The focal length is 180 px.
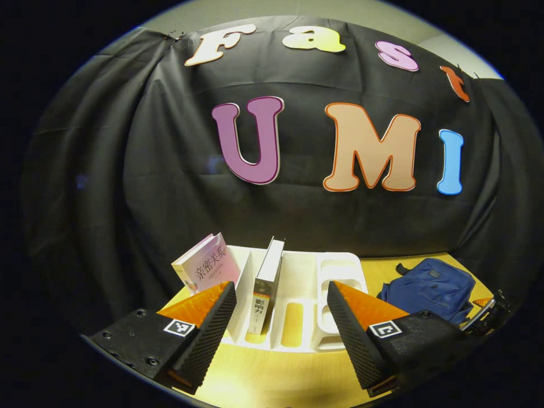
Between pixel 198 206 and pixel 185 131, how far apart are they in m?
0.31

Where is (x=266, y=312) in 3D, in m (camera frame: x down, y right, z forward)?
(0.215, -0.013, 0.265)

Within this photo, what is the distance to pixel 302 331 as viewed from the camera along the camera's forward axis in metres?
0.33

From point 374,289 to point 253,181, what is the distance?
0.54 m

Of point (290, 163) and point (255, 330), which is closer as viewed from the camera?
point (255, 330)

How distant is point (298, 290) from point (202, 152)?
0.57 meters

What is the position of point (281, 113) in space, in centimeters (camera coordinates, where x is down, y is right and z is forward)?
(-29.6, 2.2, 46.4)

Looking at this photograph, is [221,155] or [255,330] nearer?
[255,330]

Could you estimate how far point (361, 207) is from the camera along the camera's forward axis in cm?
54.5

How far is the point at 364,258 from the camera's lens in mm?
626

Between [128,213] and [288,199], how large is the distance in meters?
0.61

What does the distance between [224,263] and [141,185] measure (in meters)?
0.47

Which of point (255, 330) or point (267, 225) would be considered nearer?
point (255, 330)

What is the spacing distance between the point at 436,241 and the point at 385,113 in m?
0.64

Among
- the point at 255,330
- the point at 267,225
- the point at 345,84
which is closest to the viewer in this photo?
the point at 255,330

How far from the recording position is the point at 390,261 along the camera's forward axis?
581 millimetres

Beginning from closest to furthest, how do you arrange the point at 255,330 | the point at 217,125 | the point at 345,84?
the point at 255,330 < the point at 345,84 < the point at 217,125

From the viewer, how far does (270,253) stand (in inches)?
12.35

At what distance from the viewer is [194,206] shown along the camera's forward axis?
2.107 feet

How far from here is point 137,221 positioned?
0.56 meters

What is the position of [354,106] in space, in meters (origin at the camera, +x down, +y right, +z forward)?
(-0.323, 0.230, 0.413)

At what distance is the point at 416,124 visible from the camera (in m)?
0.39

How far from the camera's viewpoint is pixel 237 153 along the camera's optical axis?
1.757 ft
